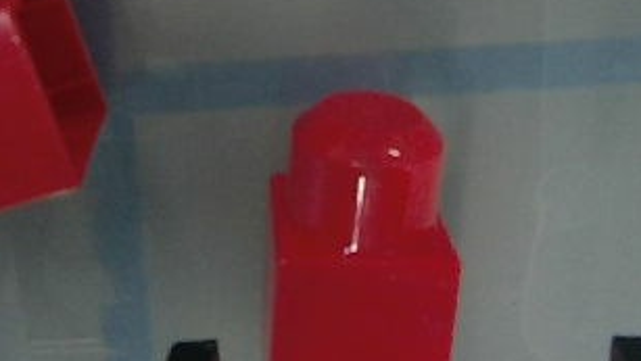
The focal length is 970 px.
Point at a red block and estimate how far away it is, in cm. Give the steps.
Position in the image: (366, 270)
Edges: (272, 269), (460, 272)
Span in pixels = sqrt((460 - 272)^2 + (272 - 269)^2) = 188 px
Physical span ≈ 3.1 cm
Depth = focal length * physical span / span in pixels = 970 * 3.1 / 188 = 16.0 cm
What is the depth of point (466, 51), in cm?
18.9
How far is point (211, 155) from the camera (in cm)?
19.0
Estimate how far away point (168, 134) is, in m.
0.187
